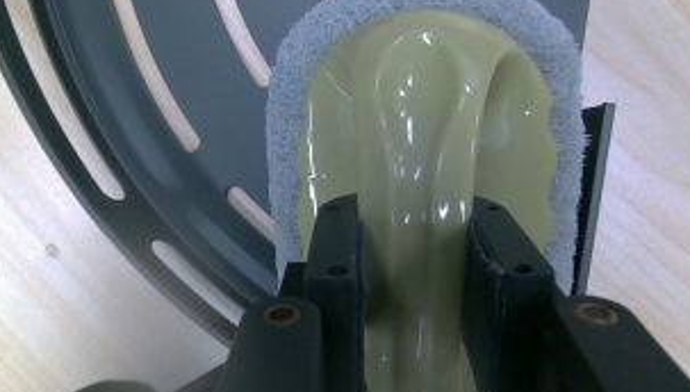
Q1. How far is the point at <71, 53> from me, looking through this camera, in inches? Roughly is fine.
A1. Estimated at 8 inches.

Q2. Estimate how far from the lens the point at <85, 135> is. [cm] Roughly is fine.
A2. The point at <85, 135> sits about 21 centimetres away.

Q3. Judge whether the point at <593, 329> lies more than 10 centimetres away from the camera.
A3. no

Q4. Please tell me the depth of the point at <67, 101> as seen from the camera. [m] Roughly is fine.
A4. Somewhere near 0.21 metres.

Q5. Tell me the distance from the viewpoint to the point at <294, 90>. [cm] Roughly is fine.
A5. Approximately 13 centimetres.

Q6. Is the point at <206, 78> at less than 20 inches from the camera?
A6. yes

